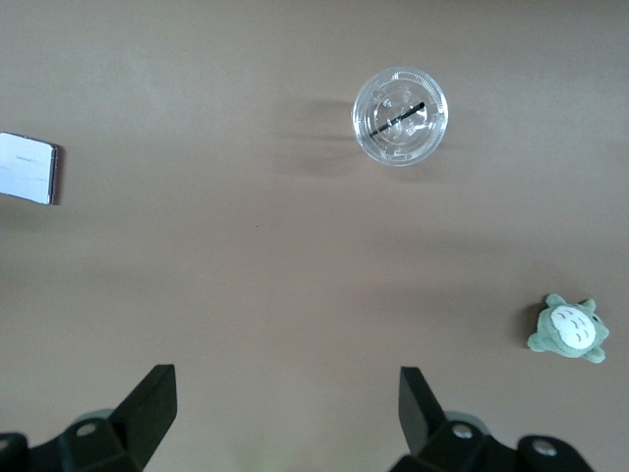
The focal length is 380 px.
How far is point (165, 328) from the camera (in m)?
0.596
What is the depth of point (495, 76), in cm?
51.4
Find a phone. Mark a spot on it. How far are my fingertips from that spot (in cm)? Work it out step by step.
Where the fingertips would meet: pixel (291, 376), depth ≈ 16.4 cm
Phone: pixel (28, 169), depth ≈ 52.6 cm
Forward = object depth - fingertip depth = 52.6 - 16.4 = 36.2 cm
Right of the fingertips ≈ -39.3 cm
Down from the fingertips ≈ -15.5 cm
Distance = √(forward² + right² + down²) = √(36.2² + (-39.3)² + (-15.5)²) = 55.6 cm
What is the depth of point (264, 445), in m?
0.644
